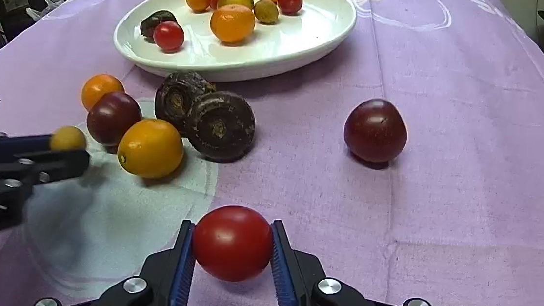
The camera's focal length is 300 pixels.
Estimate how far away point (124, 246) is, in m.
0.160
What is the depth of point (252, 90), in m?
0.241
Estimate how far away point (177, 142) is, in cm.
17.8
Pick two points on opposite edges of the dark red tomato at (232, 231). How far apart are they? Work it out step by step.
Actual span ~ 2.9 cm
Opposite edges: (232, 205), (232, 281)
Span in pixels = 281 - 205 = 76 px
